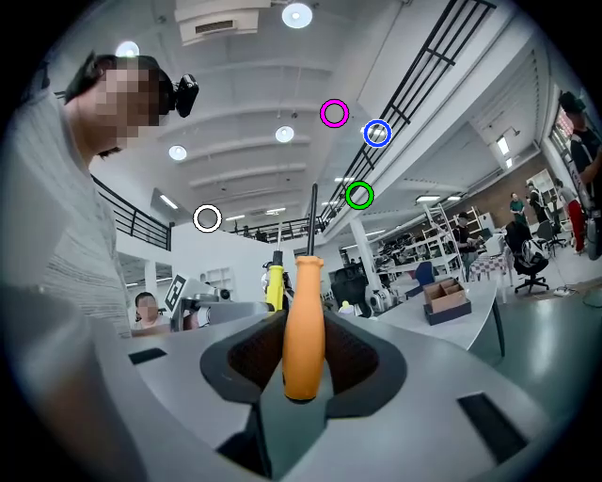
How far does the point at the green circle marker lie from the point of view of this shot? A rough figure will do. It's roughly 11 feet from the lens.
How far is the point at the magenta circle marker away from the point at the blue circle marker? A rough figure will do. Somewhere around 6 feet.
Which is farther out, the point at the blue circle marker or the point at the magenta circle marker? Looks like the point at the magenta circle marker.
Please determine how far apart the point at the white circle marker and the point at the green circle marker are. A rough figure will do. The distance is about 25 feet.
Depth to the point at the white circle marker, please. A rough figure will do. Looks like 23 feet.
